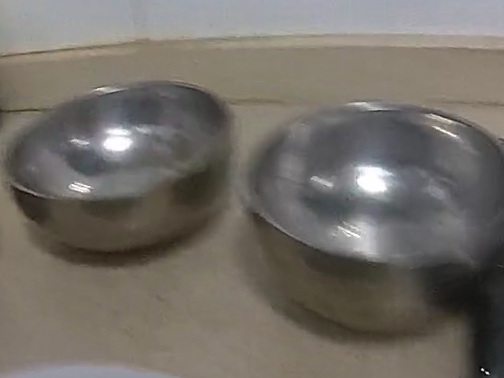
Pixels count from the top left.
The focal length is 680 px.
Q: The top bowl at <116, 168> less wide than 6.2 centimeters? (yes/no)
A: no
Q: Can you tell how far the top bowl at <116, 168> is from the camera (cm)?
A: approx. 33.6 centimeters
